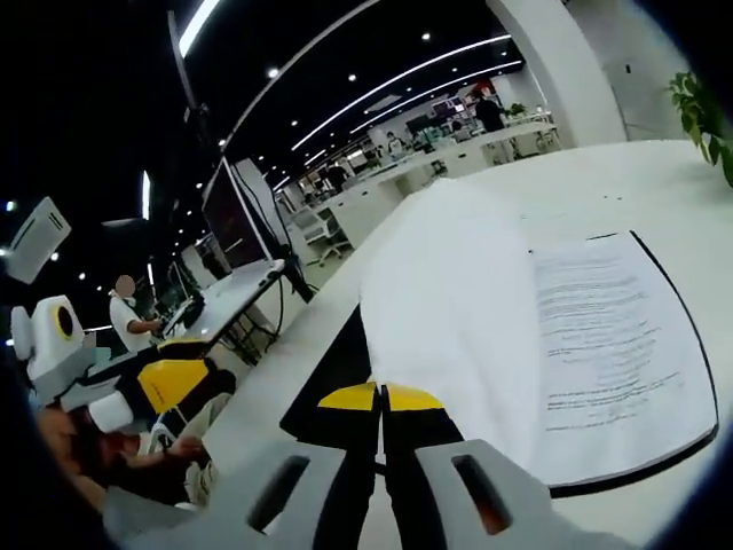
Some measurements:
In this image, the depth of the page near (458, 288) is roughly 32.8 centimeters.
In this image, the depth of the point at (481, 252) is roughly 38.0 centimeters.
In this image, the depth of the point at (175, 343) is roughly 13.7 centimeters.
In this image, the depth of the point at (558, 195) is roughly 39.8 centimeters.
